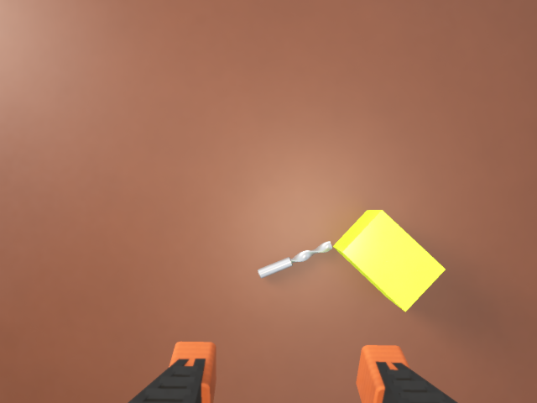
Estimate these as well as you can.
How far is the block near <389, 258> laterally from where the fingertips are (inches)? Count right as positive. 3.7
how should u move the fingers to reach the surface at <11, 115> (side, height, depth)
Answer in inches. Count right and down and forward as positive. (-9.6, -0.7, 11.8)
Is the robot's tool lined up with the drill bit near <295, 259>, allowing 2 inches of error? no
Suppose you drive the end effector forward by 10 inches. Would you still come up short of the block near <389, 258>? no
From the tips of the fingers, how far forward along the approach axis is the surface at <18, 36> (inches)? 13.0
wrist view, fingers at the surface at <18, 36>, up or down? up
On which side, left or right, of the fingers is the surface at <452, 233>? right
How far does the arm still need to advance before the fingertips are even with the surface at <452, 233> (inches)? 9.5
